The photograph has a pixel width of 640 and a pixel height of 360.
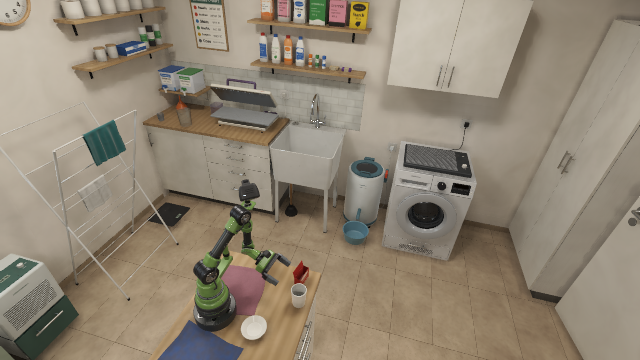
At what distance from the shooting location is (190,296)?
2477 millimetres

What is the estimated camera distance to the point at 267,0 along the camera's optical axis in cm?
255.8

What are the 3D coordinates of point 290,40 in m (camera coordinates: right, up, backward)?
(-0.248, 1.173, -2.690)

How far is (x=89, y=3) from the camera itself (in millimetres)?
2178

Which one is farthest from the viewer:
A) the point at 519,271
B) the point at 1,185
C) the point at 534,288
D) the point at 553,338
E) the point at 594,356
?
the point at 519,271

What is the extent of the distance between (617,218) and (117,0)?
149.81 inches

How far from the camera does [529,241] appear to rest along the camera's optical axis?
269.7 cm

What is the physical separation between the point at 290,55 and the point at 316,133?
73.1cm

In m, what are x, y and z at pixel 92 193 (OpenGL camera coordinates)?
(-1.614, -0.096, -2.269)

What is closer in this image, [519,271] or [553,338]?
[553,338]

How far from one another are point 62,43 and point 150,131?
1.00 m

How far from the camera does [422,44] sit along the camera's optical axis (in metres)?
2.25

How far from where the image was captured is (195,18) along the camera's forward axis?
286.7 centimetres

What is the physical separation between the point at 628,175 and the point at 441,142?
128.0 cm

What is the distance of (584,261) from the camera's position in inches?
90.38

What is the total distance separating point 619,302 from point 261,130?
2819mm

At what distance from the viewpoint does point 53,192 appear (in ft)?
7.50

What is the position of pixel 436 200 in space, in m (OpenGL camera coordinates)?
(0.917, -0.161, -2.516)

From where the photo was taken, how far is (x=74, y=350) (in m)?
2.11

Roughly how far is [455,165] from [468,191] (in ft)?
0.76

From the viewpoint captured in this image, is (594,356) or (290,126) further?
(290,126)

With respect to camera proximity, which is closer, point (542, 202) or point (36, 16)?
point (36, 16)

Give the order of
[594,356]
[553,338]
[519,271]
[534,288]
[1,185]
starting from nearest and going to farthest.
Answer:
1. [1,185]
2. [594,356]
3. [553,338]
4. [534,288]
5. [519,271]
